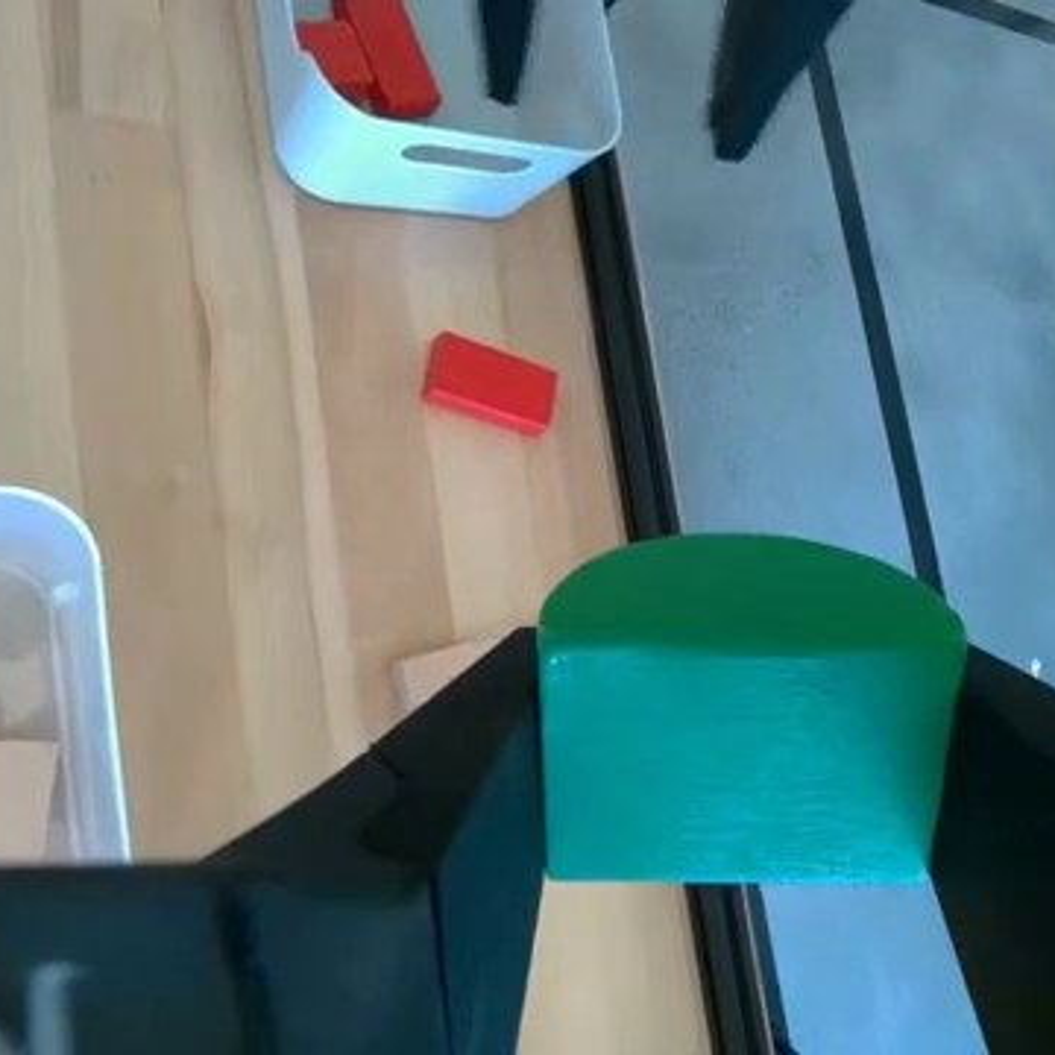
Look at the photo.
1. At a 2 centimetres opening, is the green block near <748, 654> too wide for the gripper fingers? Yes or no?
yes
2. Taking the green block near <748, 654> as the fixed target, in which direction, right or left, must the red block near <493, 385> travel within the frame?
right
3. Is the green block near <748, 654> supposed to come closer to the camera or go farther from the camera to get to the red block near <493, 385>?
farther
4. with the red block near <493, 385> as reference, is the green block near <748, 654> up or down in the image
down
